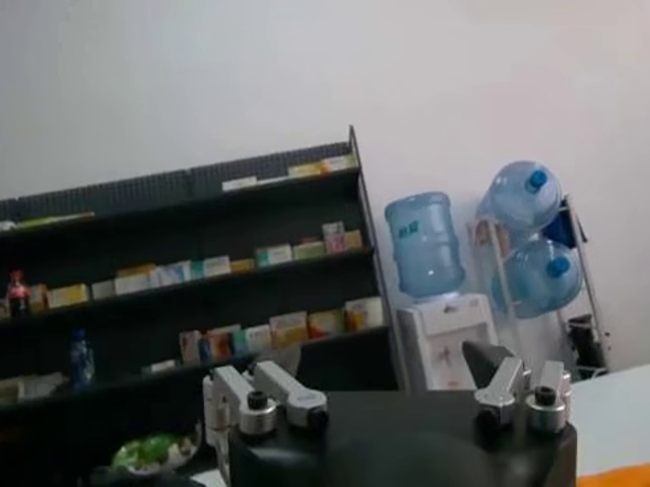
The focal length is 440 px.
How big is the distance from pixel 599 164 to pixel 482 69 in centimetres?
73.7

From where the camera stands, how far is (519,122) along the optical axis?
6.636 ft

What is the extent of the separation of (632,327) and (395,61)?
1.696 m

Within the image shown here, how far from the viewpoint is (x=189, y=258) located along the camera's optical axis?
1.952m

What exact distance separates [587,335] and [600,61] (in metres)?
1.365

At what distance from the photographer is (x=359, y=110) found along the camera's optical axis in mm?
2027

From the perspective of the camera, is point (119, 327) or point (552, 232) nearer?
point (552, 232)

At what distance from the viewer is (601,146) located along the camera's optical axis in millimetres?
2010

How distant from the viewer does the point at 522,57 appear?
6.735 ft

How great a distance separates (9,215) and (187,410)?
113.4 cm

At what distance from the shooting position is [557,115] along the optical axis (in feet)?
6.643

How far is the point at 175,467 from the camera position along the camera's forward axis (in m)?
1.635

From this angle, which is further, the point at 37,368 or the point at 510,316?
the point at 37,368

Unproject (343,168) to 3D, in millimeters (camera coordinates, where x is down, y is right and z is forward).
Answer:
(-299, 79, 1749)

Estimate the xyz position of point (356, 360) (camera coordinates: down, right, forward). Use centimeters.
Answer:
(50.5, 14.1, 186.9)

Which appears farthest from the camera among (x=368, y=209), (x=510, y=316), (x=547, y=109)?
(x=547, y=109)

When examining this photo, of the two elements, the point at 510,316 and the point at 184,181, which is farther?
the point at 184,181

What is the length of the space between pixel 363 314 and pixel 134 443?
96.9cm

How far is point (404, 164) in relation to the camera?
2.004 metres

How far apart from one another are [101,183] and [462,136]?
5.398 feet

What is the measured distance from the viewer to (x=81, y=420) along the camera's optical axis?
1867 millimetres

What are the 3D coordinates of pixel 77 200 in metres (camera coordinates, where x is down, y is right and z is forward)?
(-0.185, -1.060, 1.976)

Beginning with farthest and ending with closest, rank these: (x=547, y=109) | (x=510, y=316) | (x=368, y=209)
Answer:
(x=547, y=109) > (x=368, y=209) > (x=510, y=316)
